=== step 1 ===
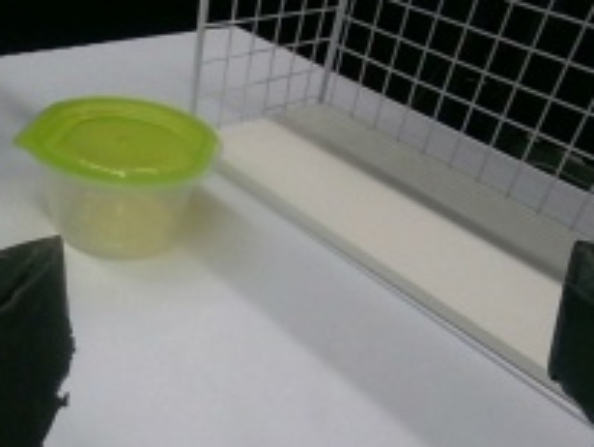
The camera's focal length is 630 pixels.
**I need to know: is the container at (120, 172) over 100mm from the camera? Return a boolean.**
true

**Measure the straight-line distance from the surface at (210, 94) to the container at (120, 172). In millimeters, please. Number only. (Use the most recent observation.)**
272

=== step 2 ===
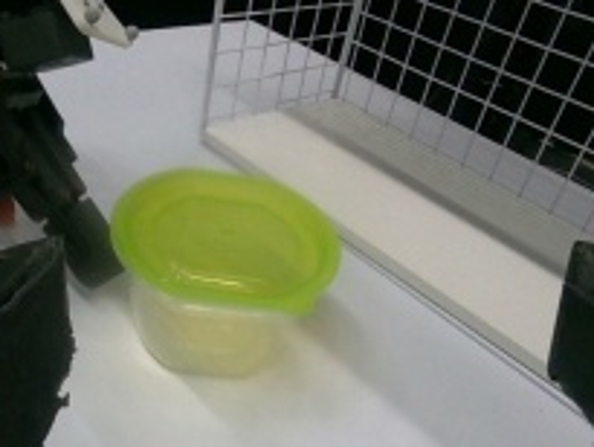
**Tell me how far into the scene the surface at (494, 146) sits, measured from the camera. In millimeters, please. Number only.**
593

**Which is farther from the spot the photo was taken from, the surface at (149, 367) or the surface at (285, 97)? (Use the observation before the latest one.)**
surface at (285, 97)

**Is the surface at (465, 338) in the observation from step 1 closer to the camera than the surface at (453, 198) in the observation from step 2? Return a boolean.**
true

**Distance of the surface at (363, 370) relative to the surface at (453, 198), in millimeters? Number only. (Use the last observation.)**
186

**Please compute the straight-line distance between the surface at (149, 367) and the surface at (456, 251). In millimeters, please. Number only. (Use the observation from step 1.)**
213

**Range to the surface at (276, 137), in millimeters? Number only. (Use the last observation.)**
482

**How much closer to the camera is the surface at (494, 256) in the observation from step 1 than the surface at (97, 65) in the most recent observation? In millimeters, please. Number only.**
148

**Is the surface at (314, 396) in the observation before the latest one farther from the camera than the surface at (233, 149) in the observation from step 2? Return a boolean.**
false

